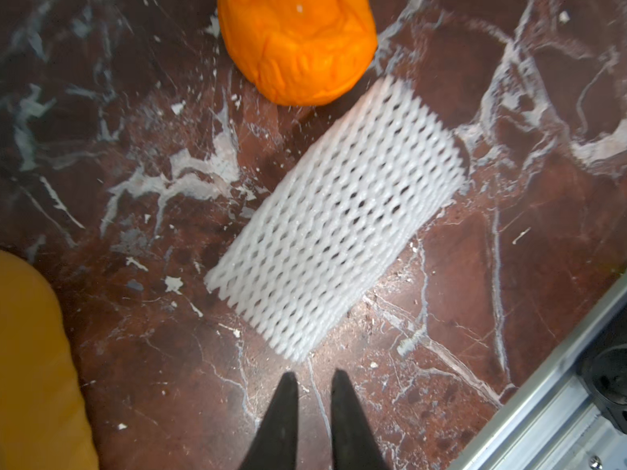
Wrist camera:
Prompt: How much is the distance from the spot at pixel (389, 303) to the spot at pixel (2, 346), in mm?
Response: Roughly 188 mm.

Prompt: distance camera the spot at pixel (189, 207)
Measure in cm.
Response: Roughly 15.8 cm.

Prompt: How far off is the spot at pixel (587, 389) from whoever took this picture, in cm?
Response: It's 20.7 cm away.

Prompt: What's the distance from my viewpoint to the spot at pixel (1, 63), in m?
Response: The depth is 0.139 m.

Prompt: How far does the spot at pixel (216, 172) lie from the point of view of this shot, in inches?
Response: I'd say 6.3 in.

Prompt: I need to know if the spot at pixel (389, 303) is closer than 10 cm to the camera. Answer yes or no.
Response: no

